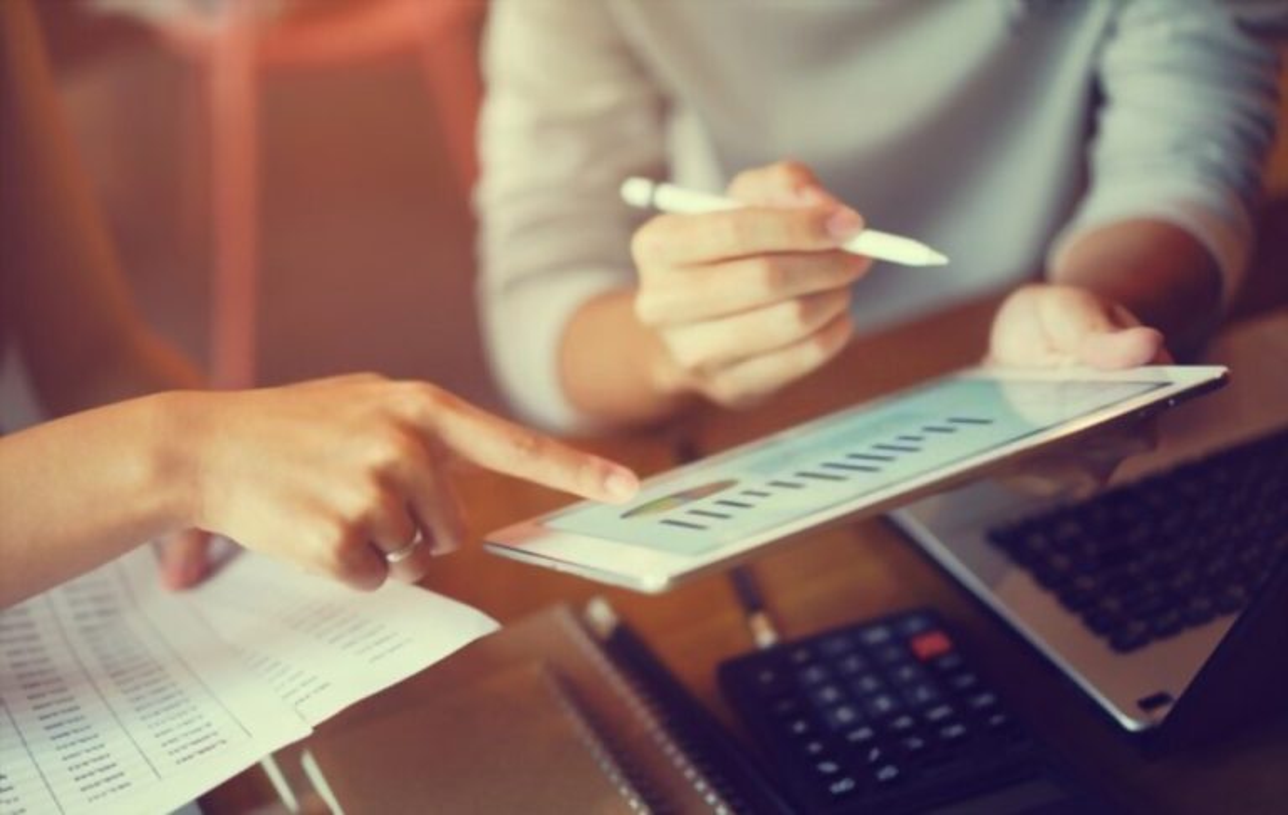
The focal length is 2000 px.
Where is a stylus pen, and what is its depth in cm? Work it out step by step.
Location: (716, 203)
Opposite edges: (623, 186), (945, 260)
Apparent span = √((945 − 623)² + (260 − 186)²) = 330 px
Real span ≈ 14.8 cm
Depth = focal length × real span / apparent span = 2000 × 14.8 / 330 = 89.7 cm
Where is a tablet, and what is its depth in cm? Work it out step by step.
Location: (839, 472)
Opposite edges: (487, 547), (1216, 366)
Apparent span = √((1216 − 487)² + (547 − 366)²) = 751 px
Real span ≈ 28.2 cm
Depth = focal length × real span / apparent span = 2000 × 28.2 / 751 = 75.1 cm
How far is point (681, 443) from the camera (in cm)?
101.5
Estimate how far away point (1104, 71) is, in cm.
111.7
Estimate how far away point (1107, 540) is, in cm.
83.4
